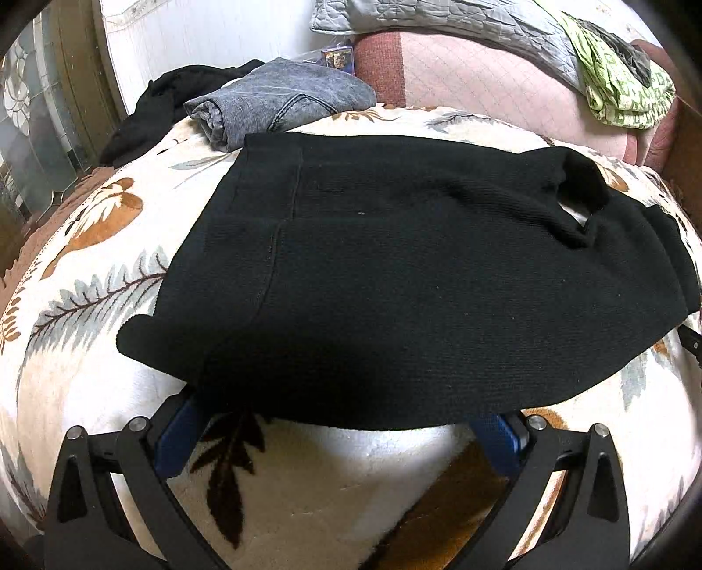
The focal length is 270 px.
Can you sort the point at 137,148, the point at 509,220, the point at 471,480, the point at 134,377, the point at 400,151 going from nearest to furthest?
1. the point at 471,480
2. the point at 134,377
3. the point at 509,220
4. the point at 400,151
5. the point at 137,148

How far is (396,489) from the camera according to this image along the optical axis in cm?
7.5

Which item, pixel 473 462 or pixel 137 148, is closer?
pixel 473 462

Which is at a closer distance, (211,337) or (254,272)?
(211,337)

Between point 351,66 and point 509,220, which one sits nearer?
point 509,220

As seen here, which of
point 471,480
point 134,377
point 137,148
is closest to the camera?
point 471,480

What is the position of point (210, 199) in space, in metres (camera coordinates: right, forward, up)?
(-0.091, 0.173, 0.063)

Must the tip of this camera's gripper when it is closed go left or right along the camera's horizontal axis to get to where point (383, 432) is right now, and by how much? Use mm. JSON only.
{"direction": "right", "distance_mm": 18}

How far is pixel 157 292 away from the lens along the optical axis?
0.132 m

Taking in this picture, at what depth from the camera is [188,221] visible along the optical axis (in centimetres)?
16.3

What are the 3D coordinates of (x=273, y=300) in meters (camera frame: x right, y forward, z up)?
(-0.027, 0.115, -0.006)

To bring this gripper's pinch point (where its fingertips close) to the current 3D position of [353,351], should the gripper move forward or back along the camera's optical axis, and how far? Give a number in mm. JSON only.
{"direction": "back", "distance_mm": 32}

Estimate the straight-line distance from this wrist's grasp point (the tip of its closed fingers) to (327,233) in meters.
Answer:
0.061

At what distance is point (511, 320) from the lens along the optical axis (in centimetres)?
10.5

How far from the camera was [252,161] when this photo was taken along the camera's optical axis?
0.204 meters

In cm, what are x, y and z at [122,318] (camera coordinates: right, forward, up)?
(-12.6, 12.1, -1.9)

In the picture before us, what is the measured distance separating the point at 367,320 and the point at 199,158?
0.305 meters

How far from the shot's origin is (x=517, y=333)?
0.330ft

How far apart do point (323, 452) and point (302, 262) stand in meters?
0.083

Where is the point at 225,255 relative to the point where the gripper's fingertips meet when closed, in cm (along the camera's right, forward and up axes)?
(-5.9, 0.4, 5.1)

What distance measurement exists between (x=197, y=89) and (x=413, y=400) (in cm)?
65.5

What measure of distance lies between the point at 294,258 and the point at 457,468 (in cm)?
11.7

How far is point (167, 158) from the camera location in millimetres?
268

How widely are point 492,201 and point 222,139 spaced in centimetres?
29.7

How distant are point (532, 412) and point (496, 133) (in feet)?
1.238

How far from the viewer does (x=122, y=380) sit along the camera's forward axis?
9.9cm

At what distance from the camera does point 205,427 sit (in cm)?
8.7
